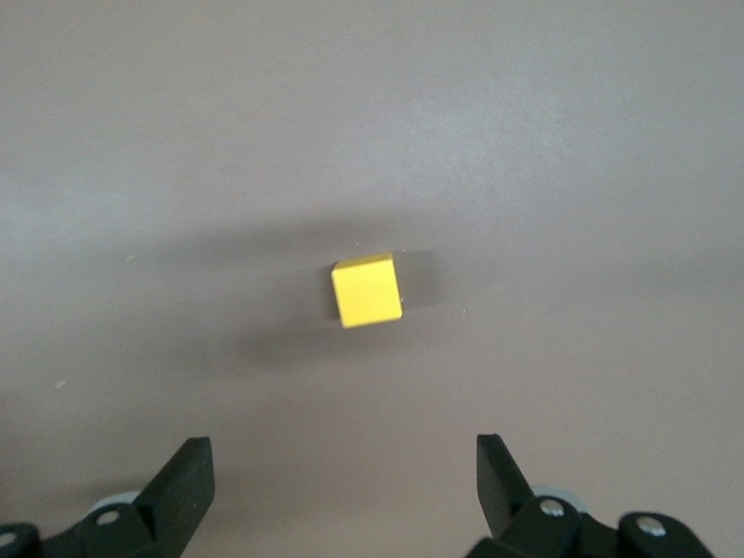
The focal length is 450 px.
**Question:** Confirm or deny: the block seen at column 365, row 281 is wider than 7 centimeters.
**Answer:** no

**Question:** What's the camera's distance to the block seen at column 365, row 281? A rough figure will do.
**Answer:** around 38 centimeters

